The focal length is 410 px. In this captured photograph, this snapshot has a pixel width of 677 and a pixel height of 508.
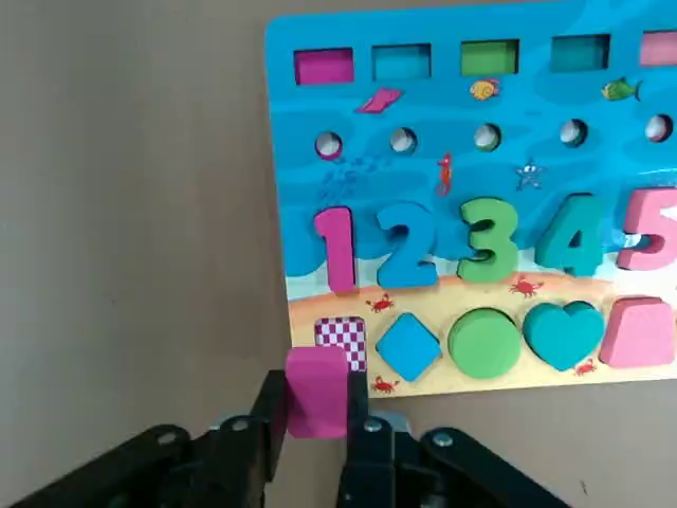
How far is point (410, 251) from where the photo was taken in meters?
0.19

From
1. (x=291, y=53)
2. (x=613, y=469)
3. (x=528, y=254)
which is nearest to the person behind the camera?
(x=291, y=53)

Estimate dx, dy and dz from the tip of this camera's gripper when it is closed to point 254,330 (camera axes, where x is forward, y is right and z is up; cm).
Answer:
(5.1, -3.5, 1.5)

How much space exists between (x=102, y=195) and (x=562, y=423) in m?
0.26

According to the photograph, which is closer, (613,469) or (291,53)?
(291,53)

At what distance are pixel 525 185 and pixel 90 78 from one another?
201mm

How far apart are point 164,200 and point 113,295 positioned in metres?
0.06

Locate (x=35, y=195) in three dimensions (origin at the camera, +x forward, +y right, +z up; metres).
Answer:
(0.190, -0.142, 0.030)

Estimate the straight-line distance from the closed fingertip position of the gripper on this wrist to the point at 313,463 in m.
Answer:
0.09

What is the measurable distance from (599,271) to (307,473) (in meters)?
0.19

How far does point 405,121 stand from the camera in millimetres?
182

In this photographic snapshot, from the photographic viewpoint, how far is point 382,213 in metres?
0.19

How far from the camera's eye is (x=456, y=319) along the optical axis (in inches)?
8.03

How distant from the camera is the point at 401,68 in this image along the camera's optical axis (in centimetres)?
17.9

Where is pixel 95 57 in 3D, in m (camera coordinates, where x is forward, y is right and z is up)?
(0.177, -0.107, 0.088)

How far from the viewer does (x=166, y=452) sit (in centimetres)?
9.9

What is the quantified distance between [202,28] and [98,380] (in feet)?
0.59

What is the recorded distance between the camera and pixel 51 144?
18.5 cm

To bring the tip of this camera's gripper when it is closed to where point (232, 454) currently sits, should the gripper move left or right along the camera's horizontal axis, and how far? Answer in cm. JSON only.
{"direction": "left", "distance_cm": 1.7}

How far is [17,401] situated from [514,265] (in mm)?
261

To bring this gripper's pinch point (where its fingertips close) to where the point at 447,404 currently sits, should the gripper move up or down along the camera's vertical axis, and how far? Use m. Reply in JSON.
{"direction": "down", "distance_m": 0.026}

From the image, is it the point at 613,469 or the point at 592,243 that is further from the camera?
the point at 613,469

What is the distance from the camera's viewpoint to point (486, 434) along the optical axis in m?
0.22

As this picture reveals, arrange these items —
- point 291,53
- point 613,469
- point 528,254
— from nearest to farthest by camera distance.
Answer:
point 291,53 < point 528,254 < point 613,469

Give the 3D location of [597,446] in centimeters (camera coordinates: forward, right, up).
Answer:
(22.6, 14.3, -10.4)

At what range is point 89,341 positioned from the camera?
0.678 feet
